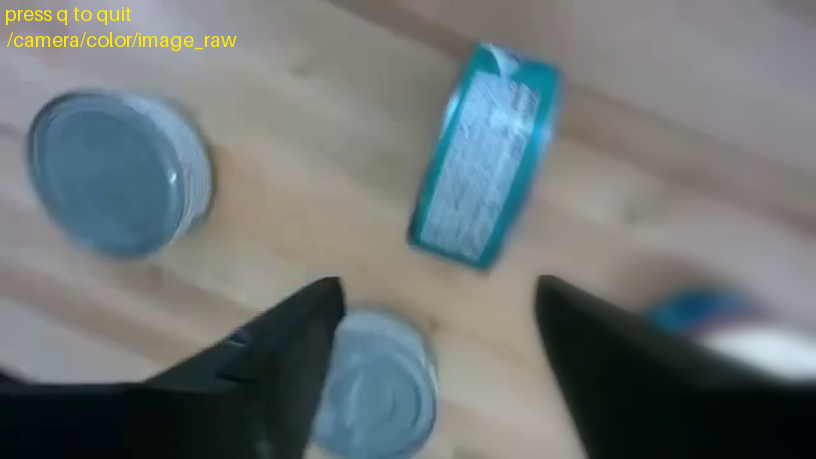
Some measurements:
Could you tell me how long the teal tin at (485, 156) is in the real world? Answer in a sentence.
I'd say 69 mm.
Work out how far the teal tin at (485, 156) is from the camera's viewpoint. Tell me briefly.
About 125 mm.
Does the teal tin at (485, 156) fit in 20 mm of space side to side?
Nope.
